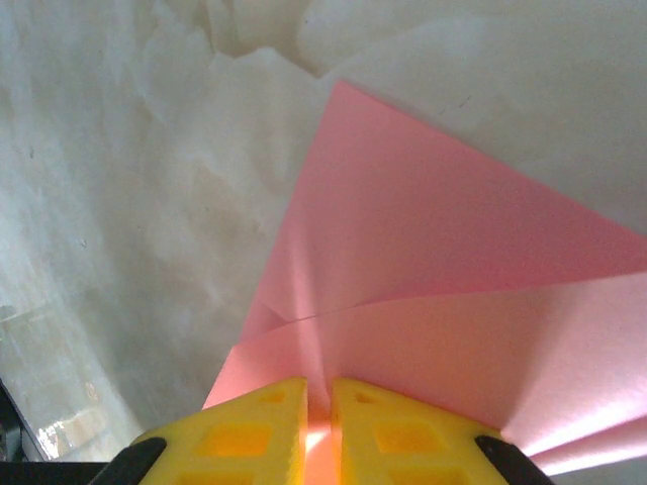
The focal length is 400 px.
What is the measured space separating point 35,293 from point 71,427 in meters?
0.076

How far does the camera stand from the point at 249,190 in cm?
10.0

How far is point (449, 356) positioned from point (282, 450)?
0.034m

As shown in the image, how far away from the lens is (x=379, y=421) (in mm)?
70

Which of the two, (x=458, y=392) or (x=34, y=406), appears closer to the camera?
(x=458, y=392)

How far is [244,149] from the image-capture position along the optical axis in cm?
9.9

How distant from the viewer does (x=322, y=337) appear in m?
0.091

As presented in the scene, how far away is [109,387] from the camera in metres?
0.175

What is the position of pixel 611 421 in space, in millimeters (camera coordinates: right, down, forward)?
(44, 27, 60)

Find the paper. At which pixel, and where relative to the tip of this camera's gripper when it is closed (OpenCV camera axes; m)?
(435, 254), offset (0.020, -0.034, -0.021)

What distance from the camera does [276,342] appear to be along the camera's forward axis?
10.1 centimetres

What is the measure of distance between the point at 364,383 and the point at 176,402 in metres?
0.087

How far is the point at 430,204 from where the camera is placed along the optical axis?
0.234 feet

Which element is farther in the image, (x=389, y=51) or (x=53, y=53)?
(x=53, y=53)

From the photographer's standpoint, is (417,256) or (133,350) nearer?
(417,256)

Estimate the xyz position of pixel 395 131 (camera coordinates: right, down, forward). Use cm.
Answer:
(1.3, -2.1, 7.4)

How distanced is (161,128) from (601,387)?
122 millimetres

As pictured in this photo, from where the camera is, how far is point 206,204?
112 millimetres
